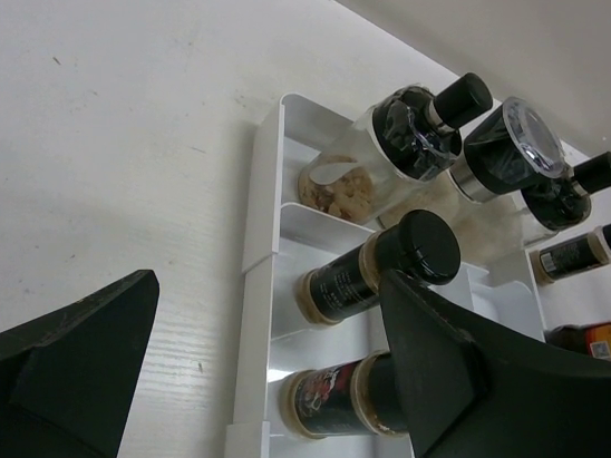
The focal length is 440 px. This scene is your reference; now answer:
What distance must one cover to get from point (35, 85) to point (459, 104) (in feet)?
0.830

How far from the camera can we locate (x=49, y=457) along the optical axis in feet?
0.261

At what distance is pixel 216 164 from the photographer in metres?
0.307

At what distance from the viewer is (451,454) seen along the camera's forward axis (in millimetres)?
91

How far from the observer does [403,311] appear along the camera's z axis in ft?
0.406

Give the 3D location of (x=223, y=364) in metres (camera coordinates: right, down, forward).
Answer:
(-0.048, 0.080, 0.251)

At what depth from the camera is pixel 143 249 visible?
252 mm

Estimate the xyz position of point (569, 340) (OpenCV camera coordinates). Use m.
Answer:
(0.241, 0.102, 0.409)

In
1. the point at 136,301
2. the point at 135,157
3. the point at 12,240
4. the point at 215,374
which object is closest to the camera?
the point at 136,301

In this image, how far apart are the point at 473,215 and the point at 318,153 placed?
0.143 metres

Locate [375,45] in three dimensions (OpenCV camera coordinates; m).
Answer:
(0.079, -0.211, 0.503)

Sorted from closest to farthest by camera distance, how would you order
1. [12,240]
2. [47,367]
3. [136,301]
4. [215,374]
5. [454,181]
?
[47,367], [136,301], [12,240], [215,374], [454,181]

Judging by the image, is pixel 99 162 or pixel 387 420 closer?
pixel 387 420

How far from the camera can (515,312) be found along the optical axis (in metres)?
0.398

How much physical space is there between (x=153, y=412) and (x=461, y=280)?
255mm

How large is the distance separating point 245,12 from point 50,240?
0.918 ft

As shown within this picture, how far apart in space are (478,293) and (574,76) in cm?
40.7

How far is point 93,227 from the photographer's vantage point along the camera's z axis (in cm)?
24.1

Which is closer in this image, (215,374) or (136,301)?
(136,301)

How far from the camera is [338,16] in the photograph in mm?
485

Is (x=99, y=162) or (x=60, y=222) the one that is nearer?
(x=60, y=222)

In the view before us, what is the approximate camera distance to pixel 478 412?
0.256ft

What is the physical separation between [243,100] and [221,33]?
69 millimetres
